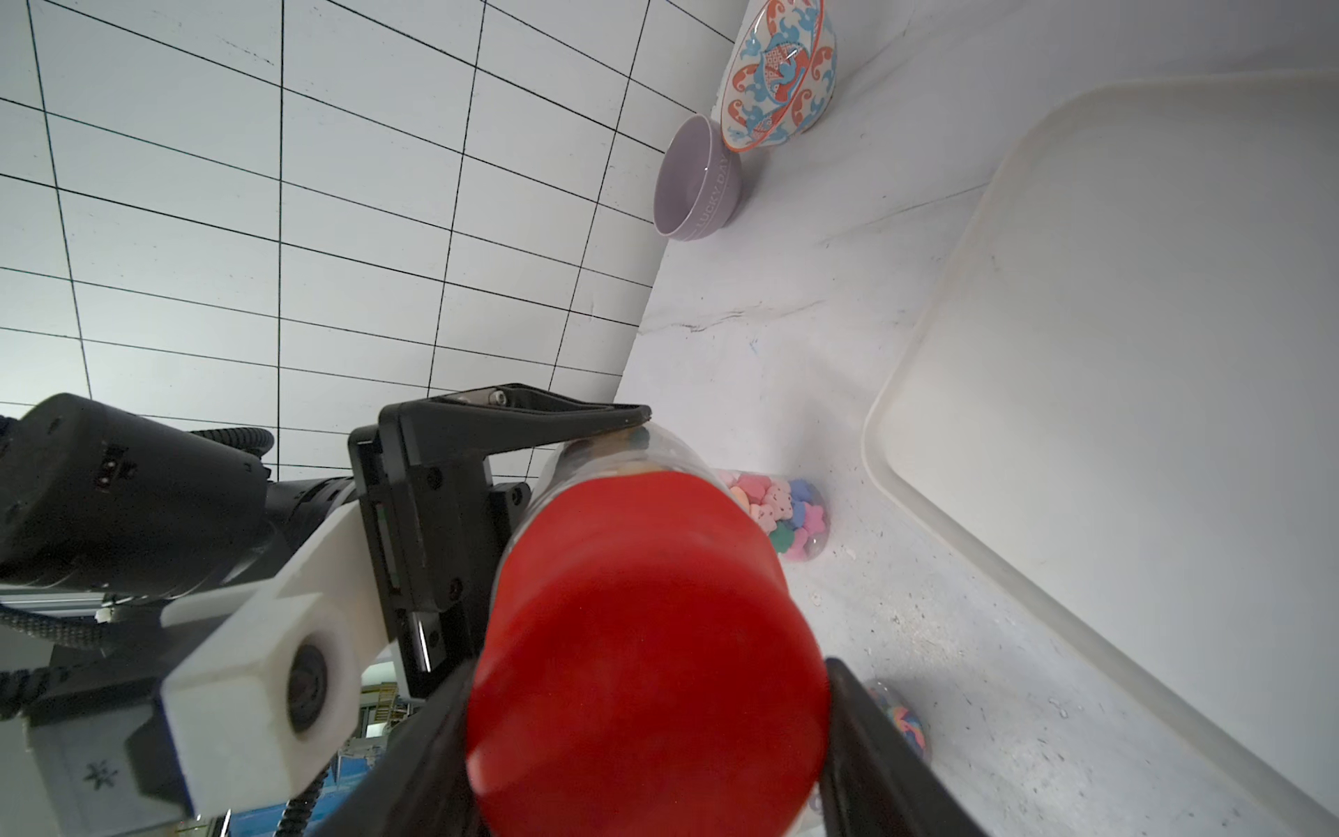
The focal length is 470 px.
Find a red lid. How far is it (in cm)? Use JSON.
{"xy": [648, 702], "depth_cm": 7.7}
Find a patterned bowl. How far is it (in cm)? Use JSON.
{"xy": [783, 68], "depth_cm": 43.1}
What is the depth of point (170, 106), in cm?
43.8
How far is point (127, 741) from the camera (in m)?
0.090
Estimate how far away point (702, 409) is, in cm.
51.9
